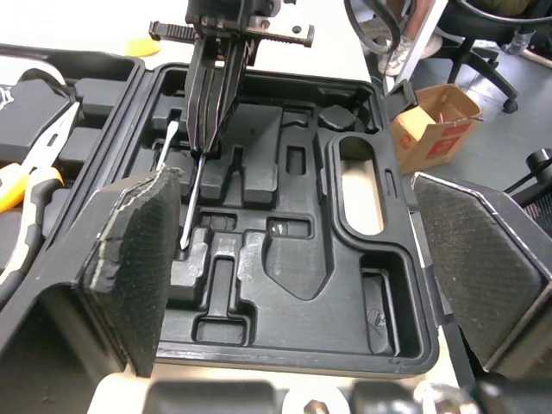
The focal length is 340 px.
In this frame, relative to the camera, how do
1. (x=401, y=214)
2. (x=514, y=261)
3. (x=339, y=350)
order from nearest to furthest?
(x=514, y=261) < (x=339, y=350) < (x=401, y=214)

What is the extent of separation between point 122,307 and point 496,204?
0.08 meters

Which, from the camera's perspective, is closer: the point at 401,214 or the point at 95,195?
the point at 95,195

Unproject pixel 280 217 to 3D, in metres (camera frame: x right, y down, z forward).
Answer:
(0.003, 0.008, 0.227)

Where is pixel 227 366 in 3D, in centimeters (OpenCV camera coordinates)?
(-2.4, 8.0, 16.6)

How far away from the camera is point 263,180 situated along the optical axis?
23.2 centimetres

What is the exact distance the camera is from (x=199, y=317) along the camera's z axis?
0.18 metres

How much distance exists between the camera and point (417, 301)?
0.614ft

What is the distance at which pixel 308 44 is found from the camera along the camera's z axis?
0.20 meters

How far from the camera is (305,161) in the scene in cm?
26.1

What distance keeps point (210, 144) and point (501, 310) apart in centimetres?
19.0

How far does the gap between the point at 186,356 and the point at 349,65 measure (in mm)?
366

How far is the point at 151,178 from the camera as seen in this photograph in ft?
0.27

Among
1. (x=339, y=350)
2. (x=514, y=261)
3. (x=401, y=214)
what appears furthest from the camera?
(x=401, y=214)

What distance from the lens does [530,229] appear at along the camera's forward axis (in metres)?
0.06

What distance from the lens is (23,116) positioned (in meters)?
0.26

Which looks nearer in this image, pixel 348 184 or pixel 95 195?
pixel 95 195

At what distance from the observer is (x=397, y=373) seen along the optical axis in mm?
160

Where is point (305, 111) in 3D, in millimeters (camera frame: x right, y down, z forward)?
(26, -83, 297)

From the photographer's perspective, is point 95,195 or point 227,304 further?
point 227,304

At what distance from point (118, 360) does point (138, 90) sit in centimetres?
25.4

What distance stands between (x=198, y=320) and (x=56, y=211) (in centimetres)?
11.1

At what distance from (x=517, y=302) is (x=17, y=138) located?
0.30 meters
